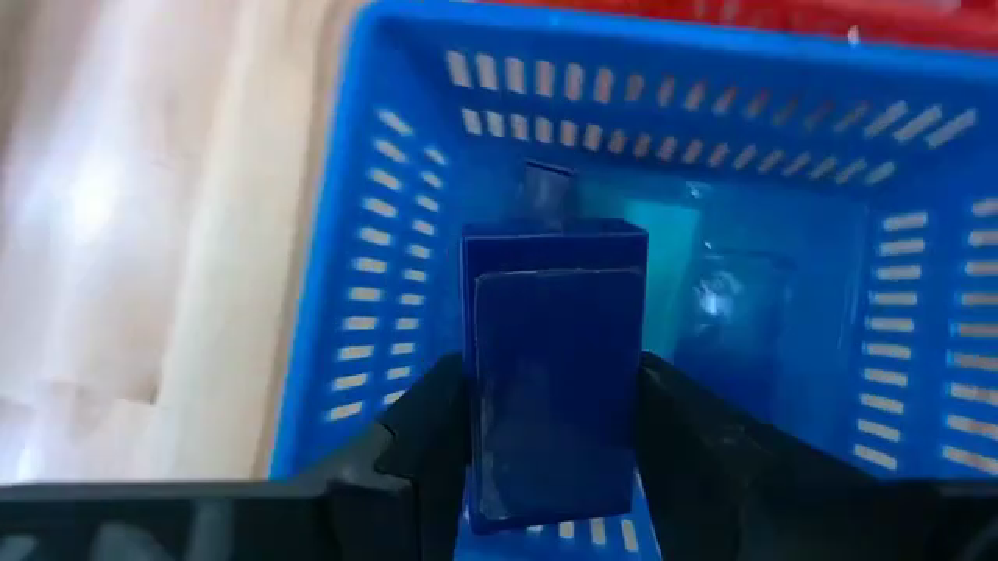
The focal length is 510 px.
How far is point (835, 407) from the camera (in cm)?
14.2
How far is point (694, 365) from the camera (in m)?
0.15
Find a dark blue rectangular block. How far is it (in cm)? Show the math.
Location: (552, 278)
Edge pixels: (467, 375), (637, 375)
Apparent size = 637 − 467 = 170 px
True size ≈ 3.1 cm
Depth = focal length × true size / apparent size = 510 × 3.1 / 170 = 9.3 cm
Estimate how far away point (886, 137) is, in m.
0.12
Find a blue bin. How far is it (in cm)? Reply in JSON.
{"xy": [791, 153], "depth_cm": 13.1}
